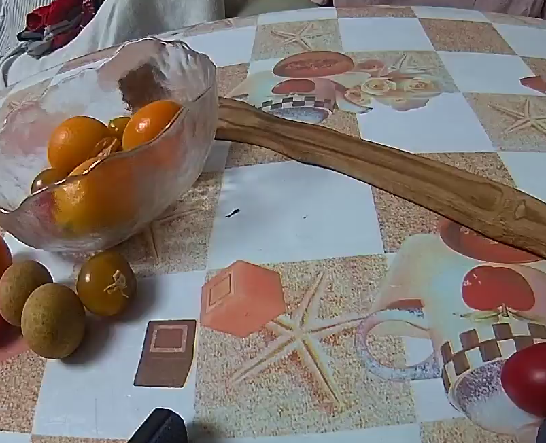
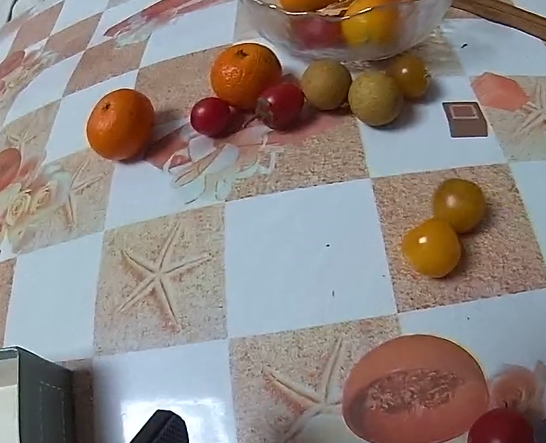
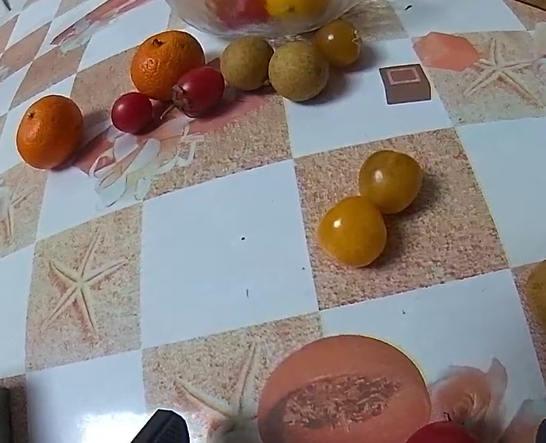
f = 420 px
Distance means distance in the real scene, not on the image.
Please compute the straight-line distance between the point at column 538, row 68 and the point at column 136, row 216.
0.195 m.

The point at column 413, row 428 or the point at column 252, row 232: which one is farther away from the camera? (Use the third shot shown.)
The point at column 252, row 232.

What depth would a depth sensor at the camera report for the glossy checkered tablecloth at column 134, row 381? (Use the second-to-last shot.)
0.159 m.

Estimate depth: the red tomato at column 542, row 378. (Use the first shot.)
0.087 m.

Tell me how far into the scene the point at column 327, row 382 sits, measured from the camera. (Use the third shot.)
0.120 m.

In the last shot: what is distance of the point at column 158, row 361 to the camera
0.139 m.

